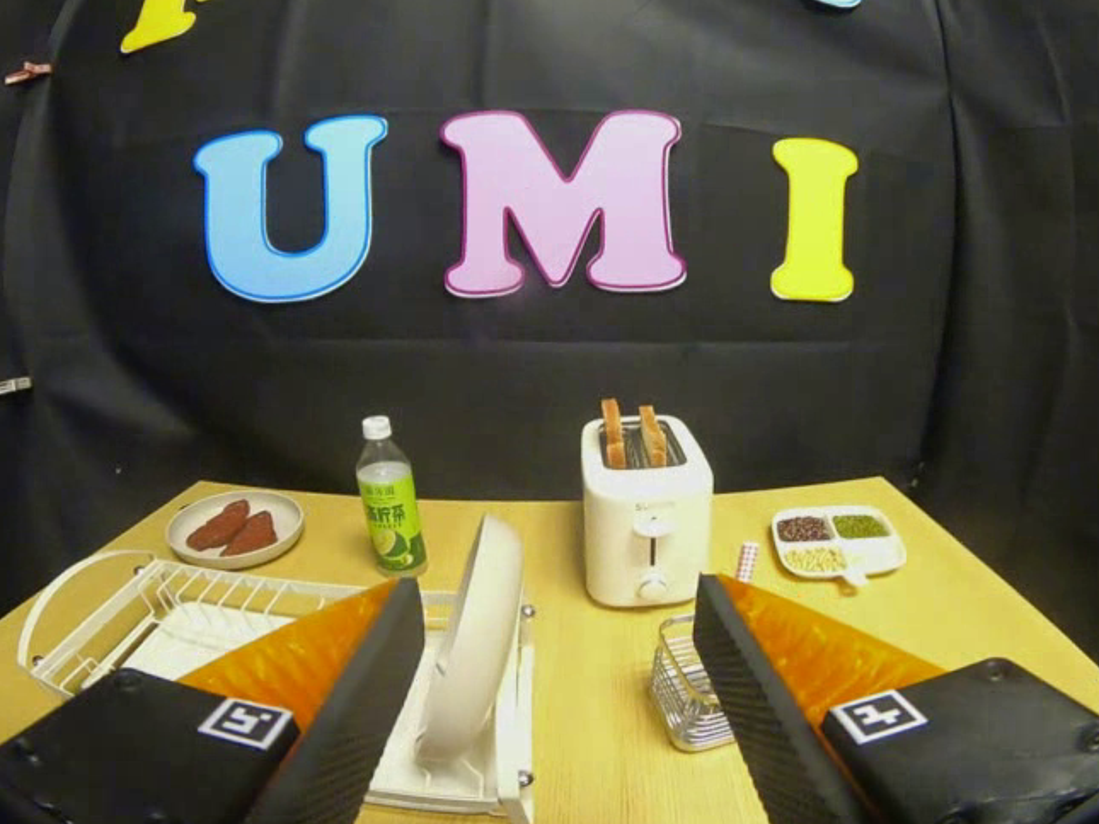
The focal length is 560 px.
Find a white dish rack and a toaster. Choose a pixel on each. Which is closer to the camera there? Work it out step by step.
White dish rack: pixel (184, 613), depth: about 42.8 cm
Toaster: pixel (646, 503), depth: about 47.2 cm
Comparison: 42.8 < 47.2
Answer: white dish rack
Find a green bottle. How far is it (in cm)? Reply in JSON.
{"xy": [382, 469], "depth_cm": 54.1}
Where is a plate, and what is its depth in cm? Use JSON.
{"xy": [268, 503], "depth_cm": 69.8}
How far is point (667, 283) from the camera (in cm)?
80.9
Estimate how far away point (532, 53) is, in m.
0.71
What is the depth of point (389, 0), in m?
0.67
